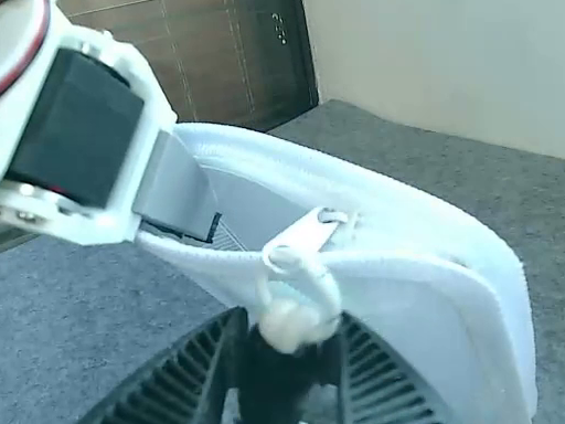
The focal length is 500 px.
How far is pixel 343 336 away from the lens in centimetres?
11.1

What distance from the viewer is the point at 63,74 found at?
0.104m

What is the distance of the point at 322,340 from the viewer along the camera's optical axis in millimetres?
115

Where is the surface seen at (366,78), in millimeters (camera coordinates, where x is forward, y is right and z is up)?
(682, 115, 181)

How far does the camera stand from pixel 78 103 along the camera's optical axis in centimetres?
10.8

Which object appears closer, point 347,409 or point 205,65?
point 347,409

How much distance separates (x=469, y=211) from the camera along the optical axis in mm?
442

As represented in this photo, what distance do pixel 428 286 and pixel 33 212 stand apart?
0.293 ft

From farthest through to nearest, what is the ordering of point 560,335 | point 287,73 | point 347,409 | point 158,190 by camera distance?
1. point 287,73
2. point 560,335
3. point 158,190
4. point 347,409

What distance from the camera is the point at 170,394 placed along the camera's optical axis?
3.66 inches

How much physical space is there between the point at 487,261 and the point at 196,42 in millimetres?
677

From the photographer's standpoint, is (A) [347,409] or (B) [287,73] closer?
(A) [347,409]

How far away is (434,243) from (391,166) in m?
0.447

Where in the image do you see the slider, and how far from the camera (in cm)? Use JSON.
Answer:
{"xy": [306, 236], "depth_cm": 12.3}

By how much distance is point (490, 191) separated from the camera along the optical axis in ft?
1.527

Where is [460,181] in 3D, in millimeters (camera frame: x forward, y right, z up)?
(491, 176, 30)

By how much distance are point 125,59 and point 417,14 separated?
0.514 m

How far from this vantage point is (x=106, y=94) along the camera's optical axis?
0.370 ft
